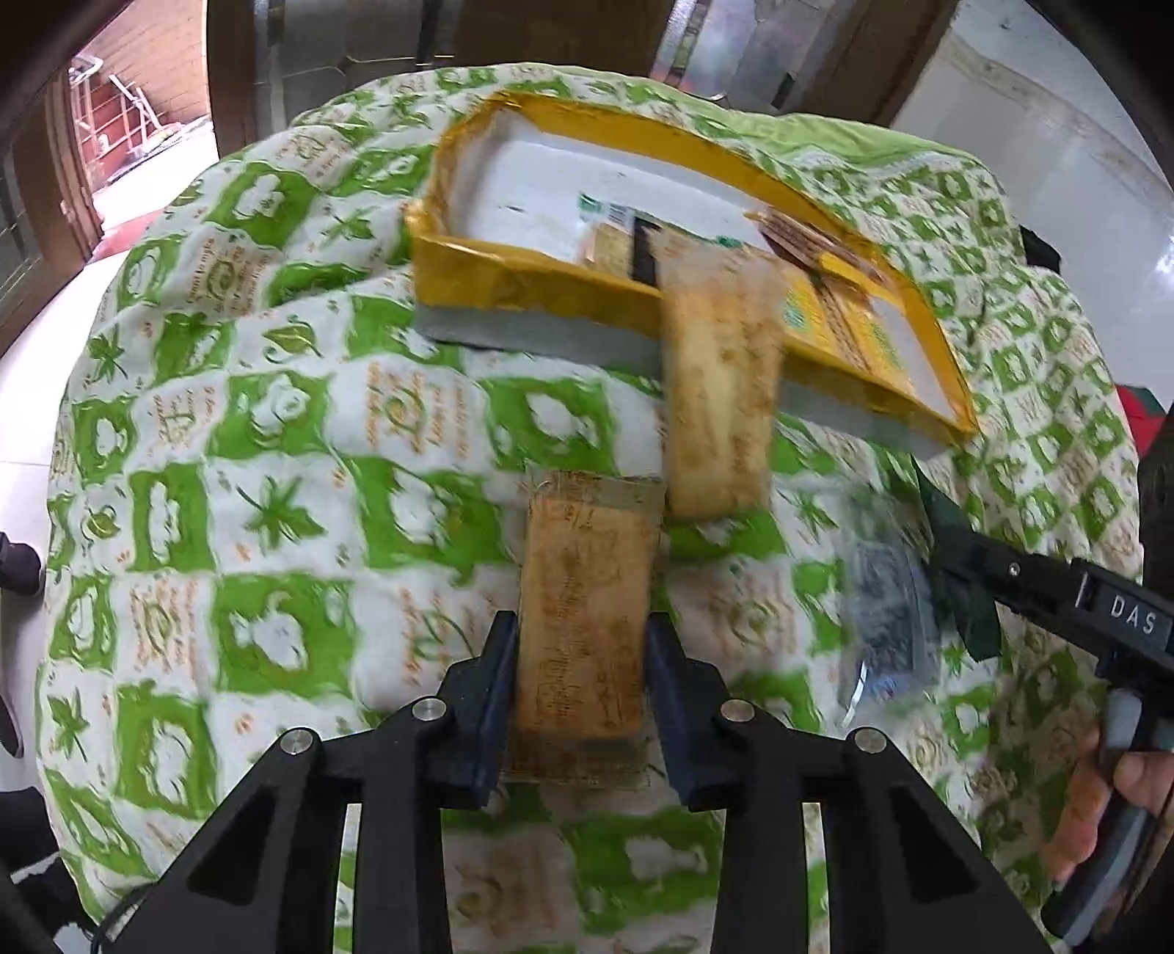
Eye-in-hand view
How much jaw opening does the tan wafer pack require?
About 31 mm.

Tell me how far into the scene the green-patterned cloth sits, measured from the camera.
About 110 mm.

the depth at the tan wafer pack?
About 110 mm.

